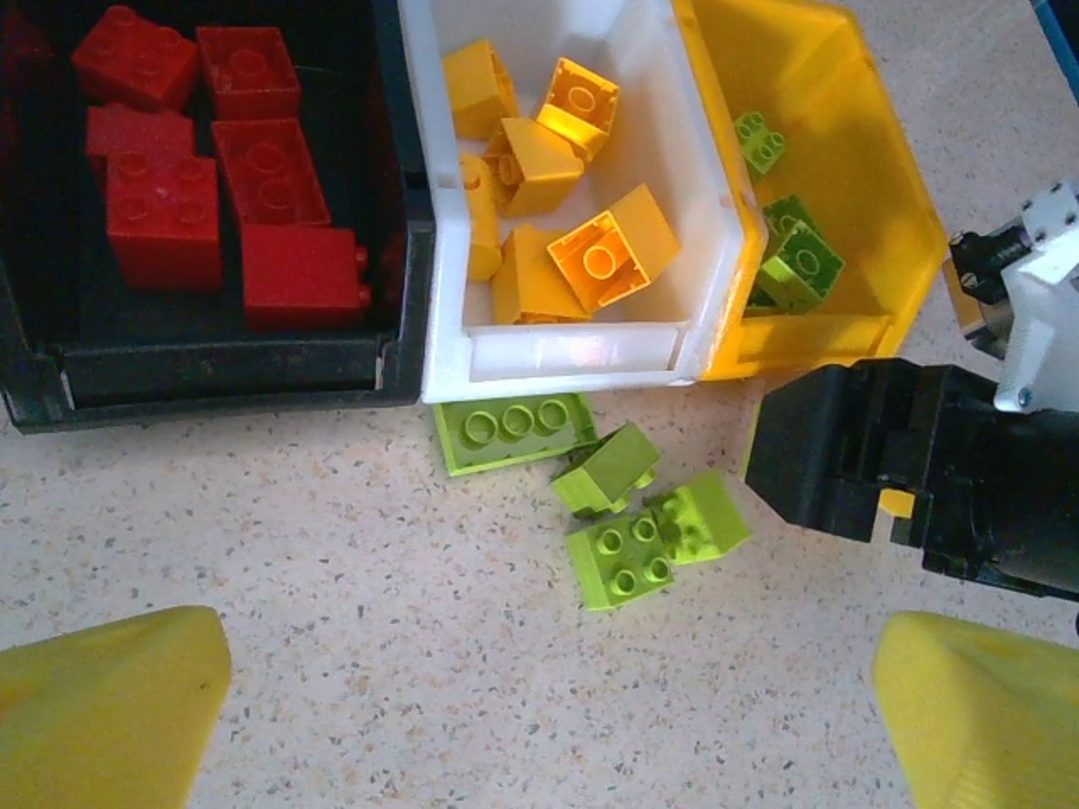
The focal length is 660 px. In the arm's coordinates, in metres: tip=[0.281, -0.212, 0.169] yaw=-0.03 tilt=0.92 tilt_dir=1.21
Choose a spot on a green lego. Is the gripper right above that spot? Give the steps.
Green lego: pixel (493, 433)
Spot straight below the gripper: (370, 653)
Error right in the picture ≈ 0.038 m
Error up in the picture ≈ 0.082 m
Picture right, in the arm's axes = (cos(yaw), sin(yaw)) = (cos(-0.03), sin(-0.03)) = (1.000, -0.030)
Picture up, in the arm's axes = (-sin(yaw), cos(yaw)) = (0.030, 1.000)
Move = error right × picture right + error up × picture up = 0.038 × (1.000, -0.030) + 0.082 × (0.030, 1.000) = (0.040, 0.081) m
Goal = tip + move = (0.281, -0.212) + (0.040, 0.081) = (0.321, -0.131) m
Length of the move = √(0.040² + 0.081²) = 0.090 m
Lined up (within 0.02 m)? 0.090 ≥ 0.02, so no
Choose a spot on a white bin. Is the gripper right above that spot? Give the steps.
White bin: pixel (653, 337)
Spot straight below the gripper: (370, 653)
Error right in the picture ≈ 0.092 m
Error up in the picture ≈ 0.121 m
Picture right, in the arm's axes = (cos(yaw), sin(yaw)) = (cos(-0.03), sin(-0.03)) = (1.000, -0.030)
Picture up, in the arm's axes = (-sin(yaw), cos(yaw)) = (0.030, 1.000)
Move = error right × picture right + error up × picture up = 0.092 × (1.000, -0.030) + 0.121 × (0.030, 1.000) = (0.096, 0.118) m
Goal = tip + move = (0.281, -0.212) + (0.096, 0.118) = (0.377, -0.094) m
Length of the move = √(0.096² + 0.118²) = 0.152 m
Lined up (within 0.02 m)? 0.152 ≥ 0.02, so no
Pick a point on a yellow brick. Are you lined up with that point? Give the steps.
Yellow brick: pixel (619, 251)
Spot straight below the gripper: (370, 653)
Error right in the picture ≈ 0.068 m
Error up in the picture ≈ 0.142 m
Picture right, in the arm's axes = (cos(yaw), sin(yaw)) = (cos(-0.03), sin(-0.03)) = (1.000, -0.030)
Picture up, in the arm's axes = (-sin(yaw), cos(yaw)) = (0.030, 1.000)
Move = error right × picture right + error up × picture up = 0.068 × (1.000, -0.030) + 0.142 × (0.030, 1.000) = (0.072, 0.140) m
Goal = tip + move = (0.281, -0.212) + (0.072, 0.140) = (0.353, -0.072) m
Length of the move = √(0.072² + 0.140²) = 0.157 m
Lined up (within 0.02 m)? 0.157 ≥ 0.02, so no
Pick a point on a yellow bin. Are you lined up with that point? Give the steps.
Yellow bin: pixel (788, 59)
Spot straight below the gripper: (370, 653)
Error right in the picture ≈ 0.178 m
Error up in the picture ≈ 0.297 m
Picture right, in the arm's axes = (cos(yaw), sin(yaw)) = (cos(-0.03), sin(-0.03)) = (1.000, -0.030)
Picture up, in the arm's axes = (-sin(yaw), cos(yaw)) = (0.030, 1.000)
Move = error right × picture right + error up × picture up = 0.178 × (1.000, -0.030) + 0.297 × (0.030, 1.000) = (0.187, 0.292) m
Goal = tip + move = (0.281, -0.212) + (0.187, 0.292) = (0.468, 0.080) m
Length of the move = √(0.187² + 0.292²) = 0.347 m
Lined up (within 0.02 m)? 0.347 ≥ 0.02, so no
